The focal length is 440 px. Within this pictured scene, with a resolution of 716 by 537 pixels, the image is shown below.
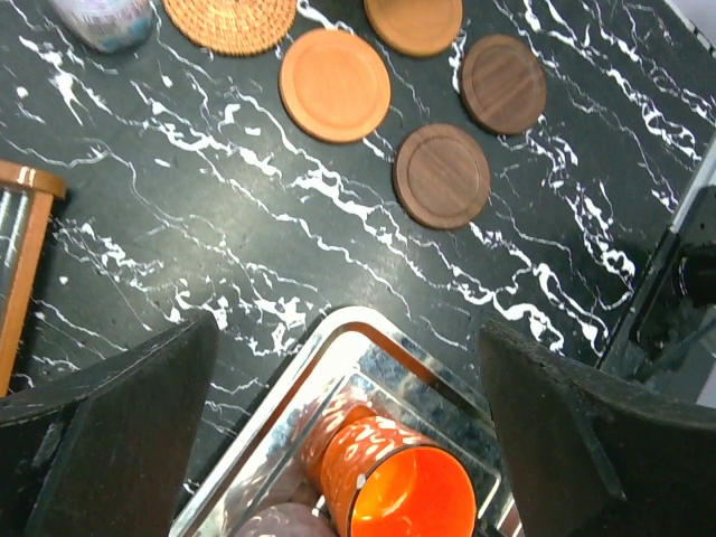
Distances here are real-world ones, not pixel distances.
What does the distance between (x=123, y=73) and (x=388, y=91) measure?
19.7 cm

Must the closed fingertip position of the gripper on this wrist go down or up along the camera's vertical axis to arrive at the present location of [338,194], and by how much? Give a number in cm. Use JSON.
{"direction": "up", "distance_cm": 8.0}

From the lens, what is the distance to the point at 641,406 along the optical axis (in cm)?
7.3

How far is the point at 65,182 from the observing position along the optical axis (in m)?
0.29

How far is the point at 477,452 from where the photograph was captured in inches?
14.73

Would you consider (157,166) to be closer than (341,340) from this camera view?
Yes

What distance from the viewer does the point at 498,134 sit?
0.39 meters

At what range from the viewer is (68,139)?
29.2 cm

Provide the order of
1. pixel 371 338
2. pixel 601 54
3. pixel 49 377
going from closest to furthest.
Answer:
pixel 49 377
pixel 371 338
pixel 601 54

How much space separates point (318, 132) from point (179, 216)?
12.1cm

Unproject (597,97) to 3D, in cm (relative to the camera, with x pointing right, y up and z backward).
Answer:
(24.6, 17.2, -42.9)

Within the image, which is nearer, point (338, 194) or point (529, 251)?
point (338, 194)

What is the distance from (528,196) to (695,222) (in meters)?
0.20

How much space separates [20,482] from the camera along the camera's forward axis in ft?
0.20

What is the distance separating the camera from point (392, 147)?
0.36 m

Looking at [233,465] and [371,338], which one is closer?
[233,465]

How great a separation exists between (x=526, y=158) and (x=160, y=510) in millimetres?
396

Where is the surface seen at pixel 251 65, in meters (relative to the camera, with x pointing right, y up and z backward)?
(-0.074, 0.156, -0.329)

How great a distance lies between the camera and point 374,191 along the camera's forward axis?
356 mm

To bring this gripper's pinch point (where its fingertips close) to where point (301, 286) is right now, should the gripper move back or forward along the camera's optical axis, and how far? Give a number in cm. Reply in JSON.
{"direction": "forward", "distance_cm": 18.6}

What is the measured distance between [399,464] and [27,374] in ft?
0.88

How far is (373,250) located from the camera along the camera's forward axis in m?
0.35

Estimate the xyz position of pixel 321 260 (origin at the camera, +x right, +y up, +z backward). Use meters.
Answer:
(-0.022, 0.009, -0.341)

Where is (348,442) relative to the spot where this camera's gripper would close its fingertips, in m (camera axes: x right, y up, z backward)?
(0.001, -0.101, -0.157)

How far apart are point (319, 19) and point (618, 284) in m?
0.37

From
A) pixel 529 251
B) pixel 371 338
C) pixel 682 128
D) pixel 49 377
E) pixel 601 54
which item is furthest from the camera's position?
pixel 682 128

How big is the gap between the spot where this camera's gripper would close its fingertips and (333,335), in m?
0.19
